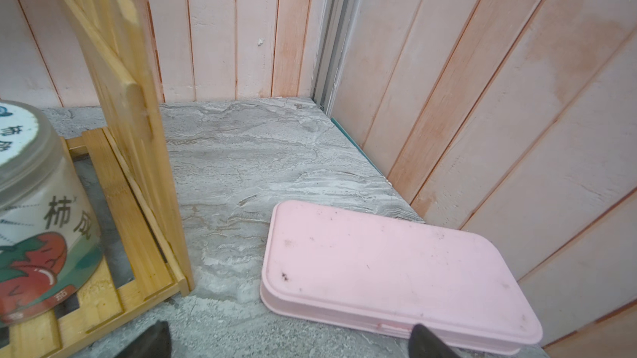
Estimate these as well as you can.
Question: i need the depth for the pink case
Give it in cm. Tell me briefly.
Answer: From the lens, the pink case is about 20.0 cm away.

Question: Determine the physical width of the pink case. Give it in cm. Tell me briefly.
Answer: The estimated width of the pink case is 9.6 cm.

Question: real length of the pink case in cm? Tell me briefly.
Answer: The true length of the pink case, not its pixel size, is 20.8 cm.

